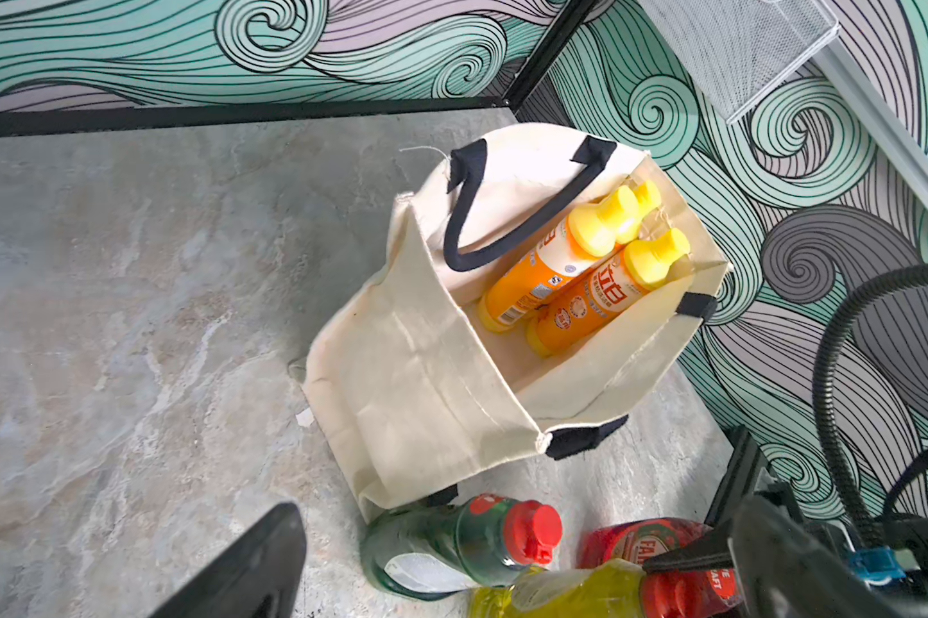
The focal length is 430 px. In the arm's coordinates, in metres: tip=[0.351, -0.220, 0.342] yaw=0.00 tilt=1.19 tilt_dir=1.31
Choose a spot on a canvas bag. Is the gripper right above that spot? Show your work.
Canvas bag: at (434, 399)
Where the gripper would land: (274, 587)
Gap right in the image ≈ 0.035 m
Gap up in the image ≈ 0.081 m
Image right, in the arm's axes = (cos(yaw), sin(yaw)) = (cos(0.00), sin(0.00)) = (1.000, 0.000)
Image up, in the arm's axes = (-sin(yaw), cos(yaw)) = (0.000, 1.000)
Move = gap right × image right + gap up × image up = 0.035 × (1.000, 0.000) + 0.081 × (0.000, 1.000) = (0.035, 0.081) m
Goal = tip + move = (0.351, -0.220) + (0.035, 0.081) = (0.386, -0.139) m
Length of the move = √(0.035² + 0.081²) = 0.088 m
Lined up (within 0.02 m)? 0.088 ≥ 0.02, so no
